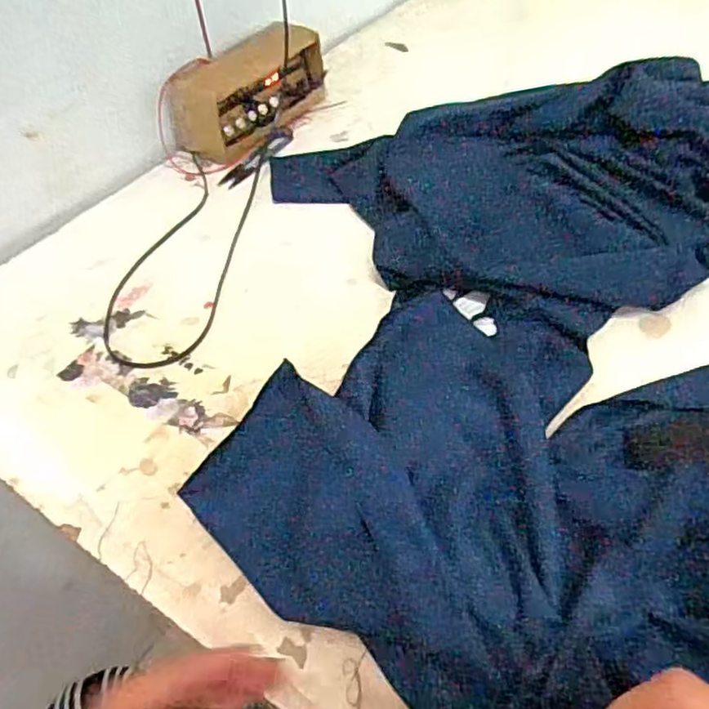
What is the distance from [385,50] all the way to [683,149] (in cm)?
44.9

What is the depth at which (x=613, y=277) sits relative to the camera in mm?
511

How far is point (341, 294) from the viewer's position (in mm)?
547

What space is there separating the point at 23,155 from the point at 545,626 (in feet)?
2.009

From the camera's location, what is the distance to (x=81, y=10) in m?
0.634

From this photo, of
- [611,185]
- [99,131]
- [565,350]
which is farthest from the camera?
[99,131]

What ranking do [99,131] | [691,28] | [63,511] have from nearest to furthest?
[63,511] < [99,131] < [691,28]

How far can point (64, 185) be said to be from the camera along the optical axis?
26.27 inches

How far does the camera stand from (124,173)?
72.3 cm

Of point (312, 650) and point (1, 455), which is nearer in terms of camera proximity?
point (312, 650)

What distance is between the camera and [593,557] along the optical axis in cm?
34.7

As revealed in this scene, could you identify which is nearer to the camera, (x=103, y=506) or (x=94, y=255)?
(x=103, y=506)

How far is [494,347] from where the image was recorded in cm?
46.6

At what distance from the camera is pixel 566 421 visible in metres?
0.440

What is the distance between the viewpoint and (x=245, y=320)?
536 millimetres

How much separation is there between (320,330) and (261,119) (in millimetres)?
321

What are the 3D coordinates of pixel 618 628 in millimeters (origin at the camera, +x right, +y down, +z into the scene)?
(133, 138, 321)

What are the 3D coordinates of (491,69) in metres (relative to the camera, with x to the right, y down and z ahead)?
(0.174, -0.362, 0.813)

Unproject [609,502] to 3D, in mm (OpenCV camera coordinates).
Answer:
(147, 85, 368)

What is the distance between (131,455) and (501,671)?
0.281 m

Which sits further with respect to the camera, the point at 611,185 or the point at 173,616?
the point at 611,185

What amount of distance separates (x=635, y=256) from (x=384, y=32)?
551 mm
